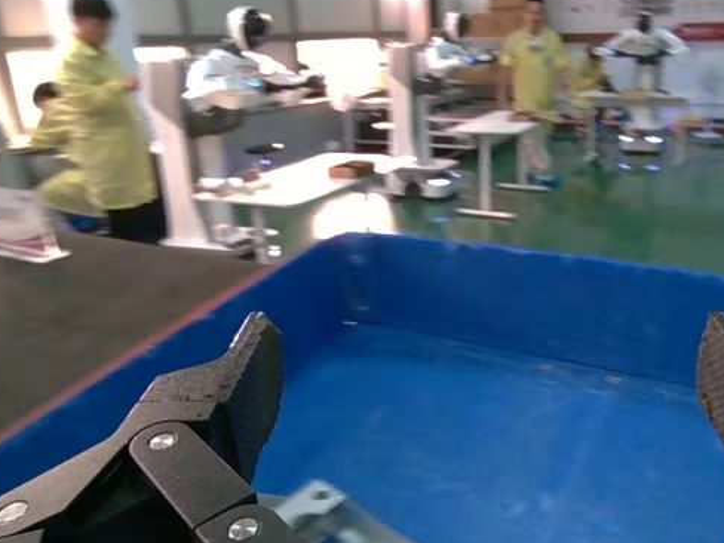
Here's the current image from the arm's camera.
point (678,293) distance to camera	440 mm.
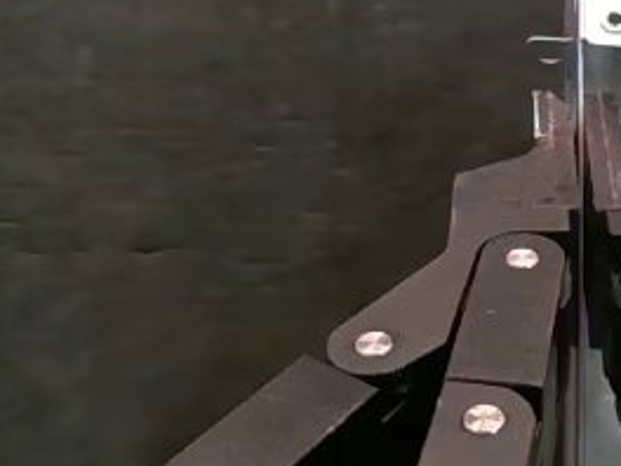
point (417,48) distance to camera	240 mm.
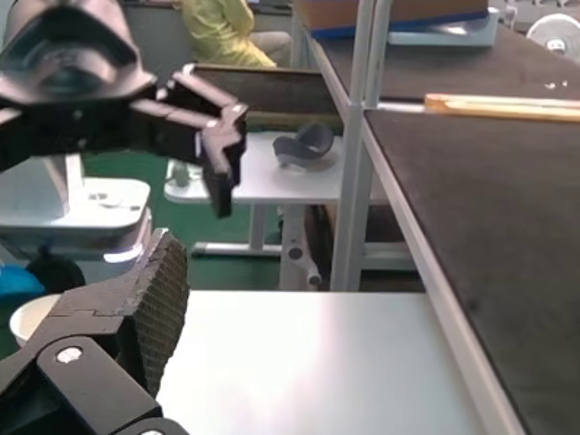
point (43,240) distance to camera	2194 mm.
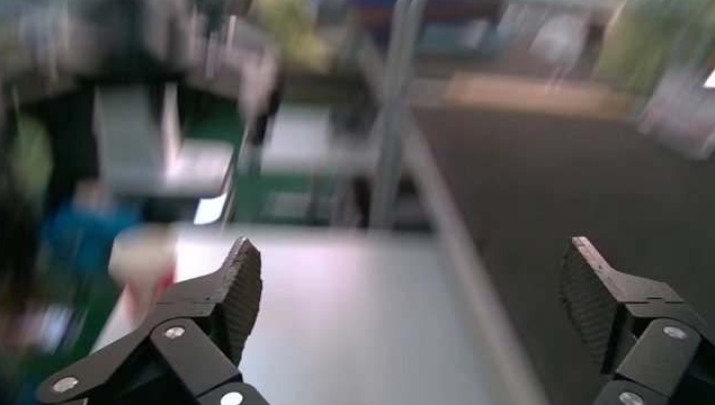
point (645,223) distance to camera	602 mm.
